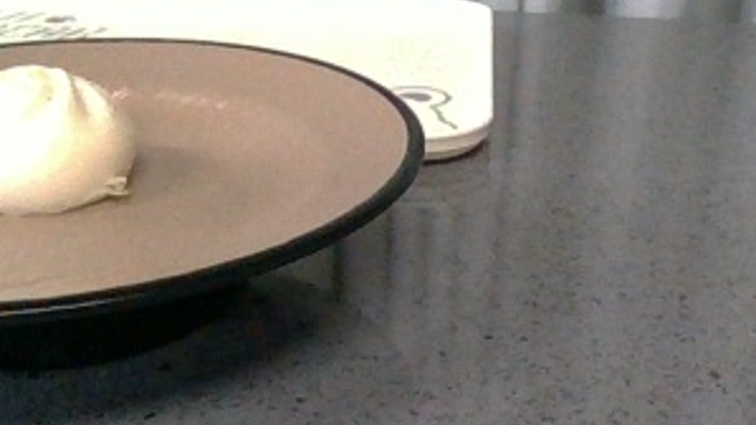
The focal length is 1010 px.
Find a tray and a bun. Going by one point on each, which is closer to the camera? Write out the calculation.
Tray: at (357, 31), depth ~ 59.7 cm
Bun: at (39, 137), depth ~ 28.9 cm
Compare the depths: 28.9 < 59.7
Answer: bun
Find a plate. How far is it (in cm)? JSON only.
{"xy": [307, 226], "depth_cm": 24.3}
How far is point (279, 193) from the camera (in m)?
0.306
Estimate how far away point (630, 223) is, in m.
0.370
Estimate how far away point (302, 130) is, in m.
0.333
